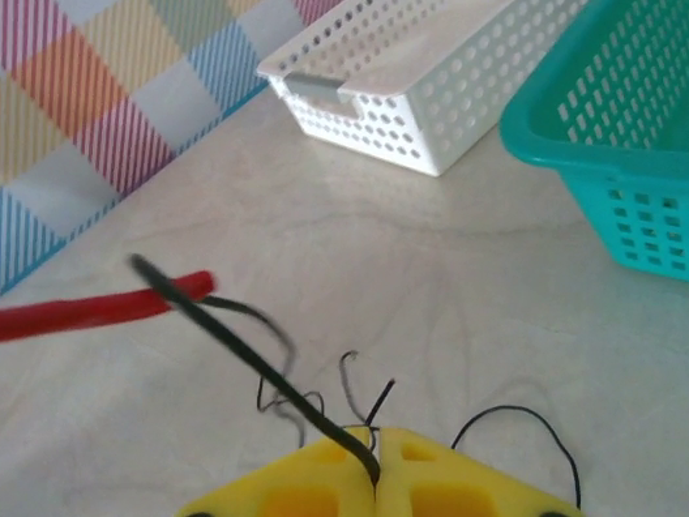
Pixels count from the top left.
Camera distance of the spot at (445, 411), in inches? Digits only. 10.2
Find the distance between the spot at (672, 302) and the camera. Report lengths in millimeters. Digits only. 245
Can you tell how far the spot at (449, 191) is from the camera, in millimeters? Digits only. 374
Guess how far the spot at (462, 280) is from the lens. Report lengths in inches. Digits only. 12.3
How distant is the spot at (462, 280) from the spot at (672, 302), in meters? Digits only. 0.112
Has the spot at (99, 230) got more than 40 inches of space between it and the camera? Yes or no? no
